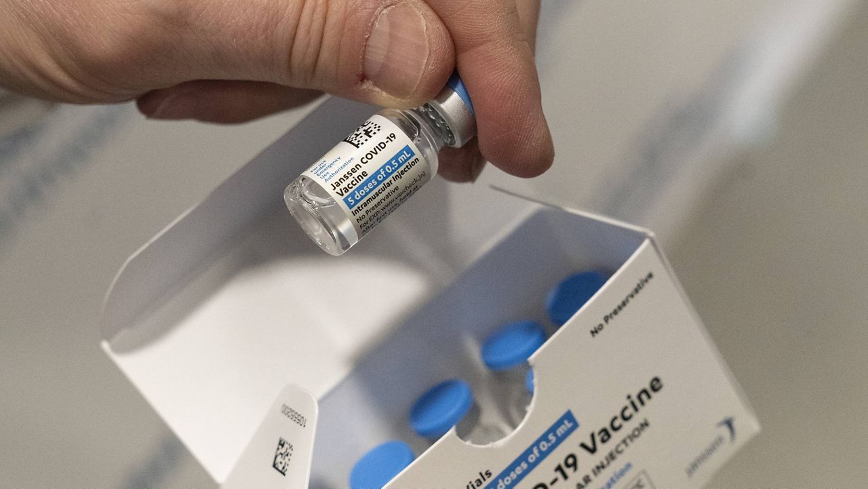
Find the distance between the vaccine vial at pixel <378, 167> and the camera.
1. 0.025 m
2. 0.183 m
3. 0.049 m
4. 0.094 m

2

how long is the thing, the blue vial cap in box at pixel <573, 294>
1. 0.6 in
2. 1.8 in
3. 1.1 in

1

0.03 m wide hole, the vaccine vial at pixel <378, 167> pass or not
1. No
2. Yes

2

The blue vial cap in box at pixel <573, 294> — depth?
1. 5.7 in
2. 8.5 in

2

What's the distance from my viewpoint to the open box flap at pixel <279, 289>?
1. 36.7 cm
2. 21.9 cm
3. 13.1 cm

2

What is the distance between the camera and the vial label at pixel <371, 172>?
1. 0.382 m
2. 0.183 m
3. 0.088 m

2

